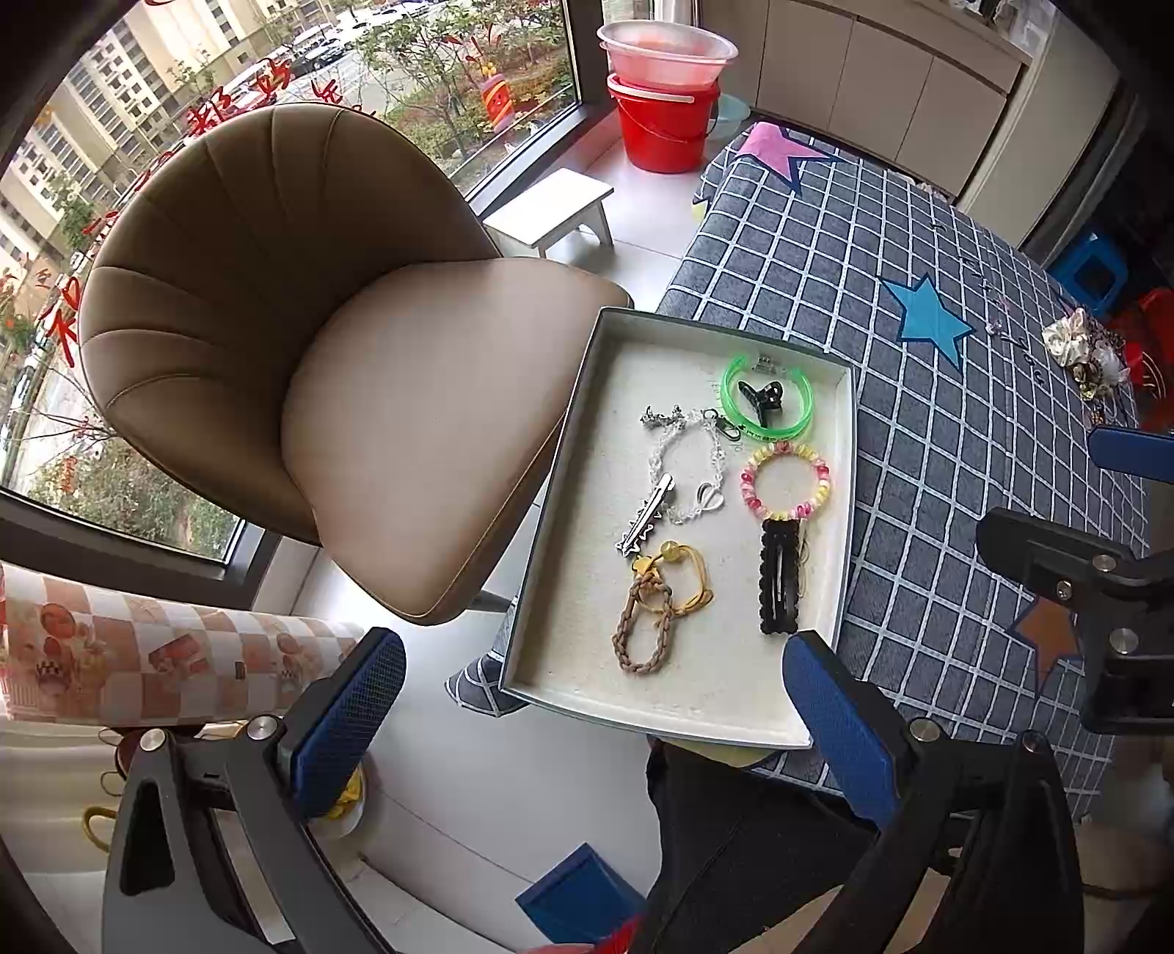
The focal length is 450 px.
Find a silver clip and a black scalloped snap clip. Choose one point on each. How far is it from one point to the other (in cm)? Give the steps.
Silver clip: at (650, 511), depth ~ 31.1 cm
Black scalloped snap clip: at (780, 534), depth ~ 30.0 cm
Offset in the image plane ~ 9.4 cm
Depth offset = 31.1 - 30.0 = 1.1 cm
Total distance = sqrt(offset in the image plane**2 + depth offset**2) = sqrt(9.4**2 + 1.1**2) = 9.5 cm
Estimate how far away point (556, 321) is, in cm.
51.7
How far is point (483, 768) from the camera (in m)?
0.803
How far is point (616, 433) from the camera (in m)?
0.339
